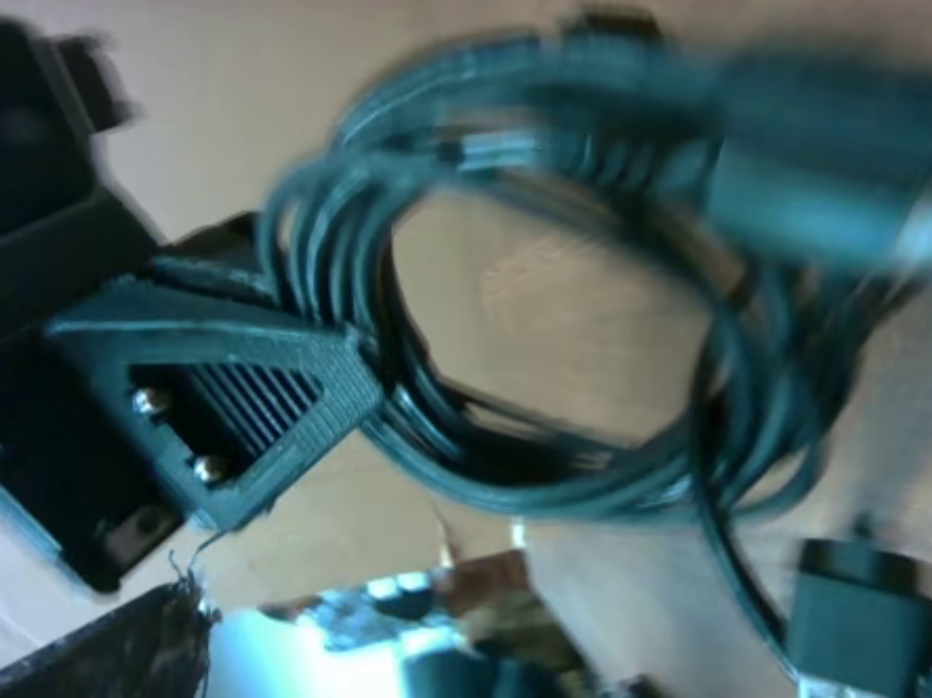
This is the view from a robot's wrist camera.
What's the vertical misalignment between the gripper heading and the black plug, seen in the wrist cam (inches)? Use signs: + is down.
-0.4
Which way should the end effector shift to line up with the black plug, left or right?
right
